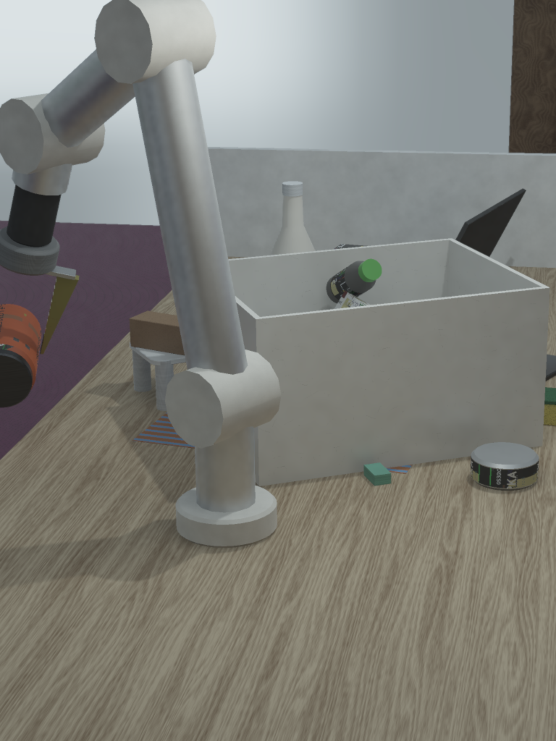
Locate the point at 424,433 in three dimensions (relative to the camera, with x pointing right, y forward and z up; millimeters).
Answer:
(191, 1896, -81)

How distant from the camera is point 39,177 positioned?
1.775 m

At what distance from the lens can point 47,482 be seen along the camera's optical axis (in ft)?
6.121

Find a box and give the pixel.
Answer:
(156, 332)

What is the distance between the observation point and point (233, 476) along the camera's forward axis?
1.670 m

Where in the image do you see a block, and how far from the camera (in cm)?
[377, 474], 183.9 cm

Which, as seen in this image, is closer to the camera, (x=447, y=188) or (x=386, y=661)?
(x=386, y=661)

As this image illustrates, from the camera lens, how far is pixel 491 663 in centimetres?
141.8

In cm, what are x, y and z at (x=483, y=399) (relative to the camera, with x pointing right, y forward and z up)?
(27.0, 191.0, -3.7)

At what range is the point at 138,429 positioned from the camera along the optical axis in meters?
2.043

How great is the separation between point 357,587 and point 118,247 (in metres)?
4.989

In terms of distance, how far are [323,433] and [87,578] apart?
0.391m

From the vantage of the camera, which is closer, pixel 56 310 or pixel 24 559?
pixel 24 559

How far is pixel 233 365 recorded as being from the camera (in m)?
1.640

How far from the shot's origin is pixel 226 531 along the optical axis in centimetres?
166.3

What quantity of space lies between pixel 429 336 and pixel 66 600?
591 mm

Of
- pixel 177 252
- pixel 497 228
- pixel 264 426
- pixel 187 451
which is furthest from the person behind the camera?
pixel 497 228

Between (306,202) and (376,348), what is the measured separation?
1129 mm

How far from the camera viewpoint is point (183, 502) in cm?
171.1
